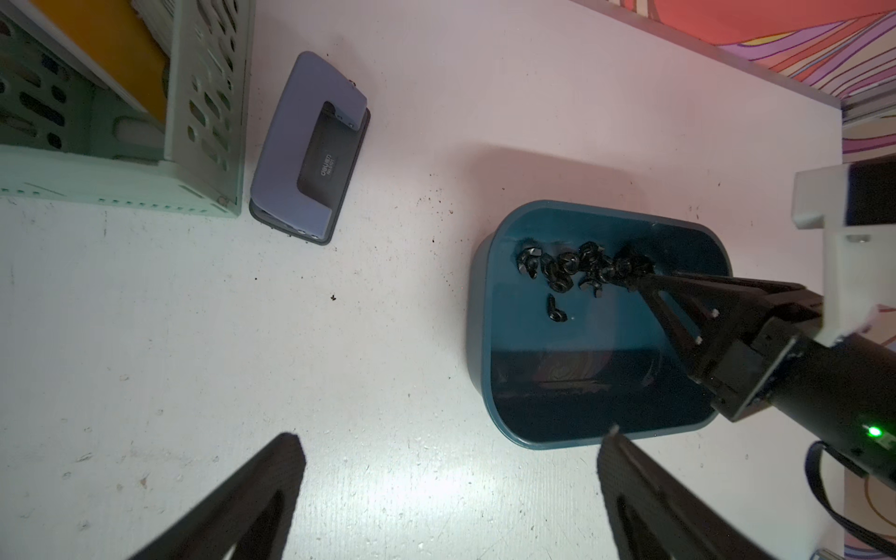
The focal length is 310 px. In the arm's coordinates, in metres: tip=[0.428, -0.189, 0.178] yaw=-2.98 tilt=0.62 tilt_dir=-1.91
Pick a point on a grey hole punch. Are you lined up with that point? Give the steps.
Grey hole punch: pixel (309, 206)
Spot straight below the gripper: (382, 357)
Offset right in the picture ≈ -0.053 m
Offset up in the picture ≈ 0.100 m
Picture right, in the arm's axes = (cos(yaw), sin(yaw)) = (cos(-2.98), sin(-2.98)) = (-0.987, -0.161)
Picture up, in the arm's axes = (-sin(yaw), cos(yaw)) = (0.161, -0.987)
Move = offset right · picture right + offset up · picture up = -0.053 · (-0.987, -0.161) + 0.100 · (0.161, -0.987) = (0.068, -0.090) m
Target = tip + move = (0.428, -0.189) + (0.068, -0.090) = (0.496, -0.279) m
Length of the move = √(0.068² + (-0.090)²) = 0.113 m
Lined up (within 0.02 m)? 0.113 ≥ 0.02, so no
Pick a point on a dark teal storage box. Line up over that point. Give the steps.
Dark teal storage box: pixel (564, 380)
Spot straight below the gripper: (382, 357)
Offset right in the picture ≈ 0.172 m
Offset up in the picture ≈ -0.030 m
Picture right, in the arm's axes = (cos(yaw), sin(yaw)) = (cos(-2.98), sin(-2.98)) = (-0.987, -0.161)
Picture up, in the arm's axes = (-sin(yaw), cos(yaw)) = (0.161, -0.987)
Move = offset right · picture right + offset up · picture up = 0.172 · (-0.987, -0.161) + (-0.030) · (0.161, -0.987) = (-0.175, 0.002) m
Target = tip + move = (0.428, -0.189) + (-0.175, 0.002) = (0.253, -0.187) m
Length of the move = √((-0.175)² + 0.002²) = 0.175 m
Already lined up (within 0.02 m)? 0.175 ≥ 0.02, so no
